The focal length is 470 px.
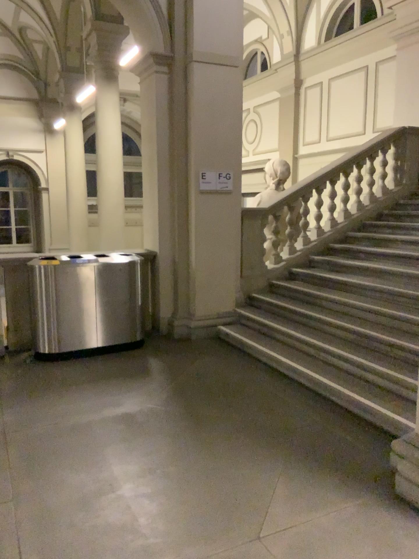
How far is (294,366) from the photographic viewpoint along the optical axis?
4109 millimetres

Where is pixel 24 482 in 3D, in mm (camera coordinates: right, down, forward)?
(-1033, 1171, 2613)

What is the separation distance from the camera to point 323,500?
2457 mm

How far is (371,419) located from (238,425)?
92cm

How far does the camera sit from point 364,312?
4645 millimetres

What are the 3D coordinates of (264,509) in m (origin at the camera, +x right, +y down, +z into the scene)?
(0.28, 1.20, 2.39)

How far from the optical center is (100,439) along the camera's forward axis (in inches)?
122

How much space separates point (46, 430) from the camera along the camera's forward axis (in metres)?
3.22

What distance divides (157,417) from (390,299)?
8.80 feet

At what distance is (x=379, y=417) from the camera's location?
3.14 meters

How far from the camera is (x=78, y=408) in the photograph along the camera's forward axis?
11.7 feet

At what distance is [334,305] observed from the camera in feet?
16.4

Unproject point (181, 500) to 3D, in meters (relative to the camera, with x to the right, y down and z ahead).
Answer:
(-0.14, 1.19, 2.46)

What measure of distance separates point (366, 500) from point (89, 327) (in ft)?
10.5

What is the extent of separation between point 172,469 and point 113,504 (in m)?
0.42

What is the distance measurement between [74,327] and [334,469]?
9.74ft

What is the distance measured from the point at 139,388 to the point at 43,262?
1629mm

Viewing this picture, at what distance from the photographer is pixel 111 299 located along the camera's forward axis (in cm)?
488
